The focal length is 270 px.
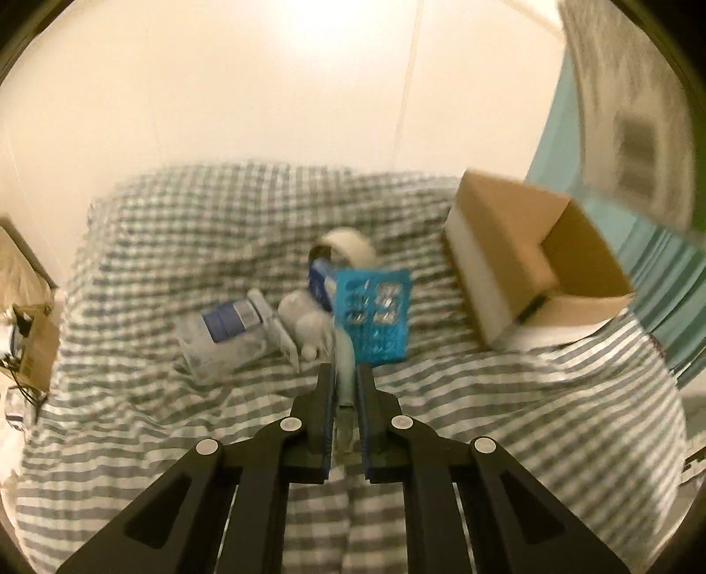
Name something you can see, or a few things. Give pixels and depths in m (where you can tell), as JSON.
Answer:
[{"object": "teal curtain", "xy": [569, 145]}, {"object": "blue-and-white box", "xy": [320, 282], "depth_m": 0.282}]

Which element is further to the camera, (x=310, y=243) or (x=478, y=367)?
(x=310, y=243)

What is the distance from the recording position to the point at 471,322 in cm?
27.1

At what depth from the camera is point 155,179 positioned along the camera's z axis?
29.1 cm

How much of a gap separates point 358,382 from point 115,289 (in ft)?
1.026

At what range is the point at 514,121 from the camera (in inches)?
14.09

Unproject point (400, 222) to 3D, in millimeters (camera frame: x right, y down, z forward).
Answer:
(81, -110, 363)

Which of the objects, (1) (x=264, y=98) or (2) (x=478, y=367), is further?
(1) (x=264, y=98)

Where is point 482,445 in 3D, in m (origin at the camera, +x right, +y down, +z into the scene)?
(0.040, 0.041, 0.062)

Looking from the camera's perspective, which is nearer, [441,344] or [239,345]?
[239,345]

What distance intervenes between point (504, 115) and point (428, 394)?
19.82 inches

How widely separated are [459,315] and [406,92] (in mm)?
340

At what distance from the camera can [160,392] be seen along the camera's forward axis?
204 millimetres

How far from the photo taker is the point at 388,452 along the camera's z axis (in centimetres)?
6.9

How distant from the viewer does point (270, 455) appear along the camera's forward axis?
6.2 cm

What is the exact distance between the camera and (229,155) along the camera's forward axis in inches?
13.84

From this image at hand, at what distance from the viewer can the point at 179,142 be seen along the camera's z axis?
0.307 m

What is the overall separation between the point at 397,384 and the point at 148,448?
0.668 ft
